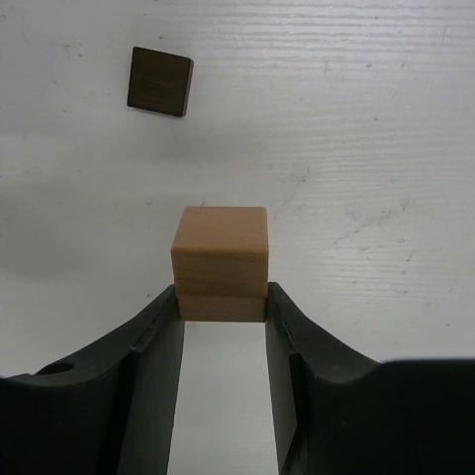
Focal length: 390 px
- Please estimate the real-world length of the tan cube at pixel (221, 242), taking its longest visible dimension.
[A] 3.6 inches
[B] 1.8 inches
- [B]
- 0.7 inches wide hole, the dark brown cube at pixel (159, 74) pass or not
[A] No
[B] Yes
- [A]
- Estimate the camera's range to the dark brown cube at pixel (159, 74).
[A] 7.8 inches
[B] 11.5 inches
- [A]
